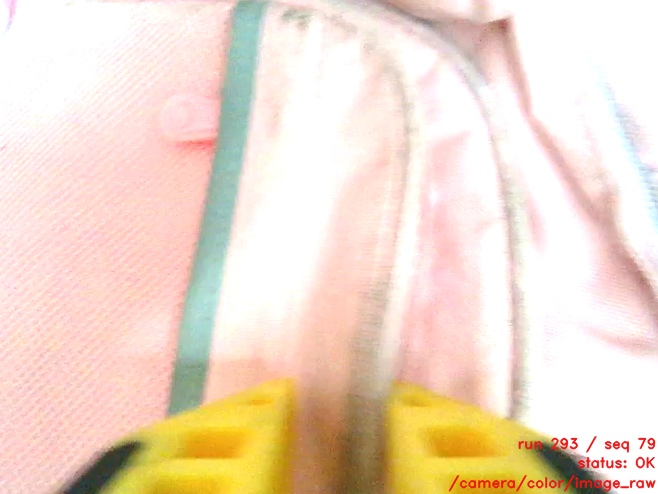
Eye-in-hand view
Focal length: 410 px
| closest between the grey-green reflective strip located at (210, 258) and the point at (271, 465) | The point at (271, 465) |
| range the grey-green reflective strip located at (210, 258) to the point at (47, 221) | 44 mm |
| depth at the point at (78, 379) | 97 mm |
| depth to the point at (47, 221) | 104 mm |
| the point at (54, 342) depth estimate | 98 mm |
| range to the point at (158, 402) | 98 mm |
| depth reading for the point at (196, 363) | 97 mm |
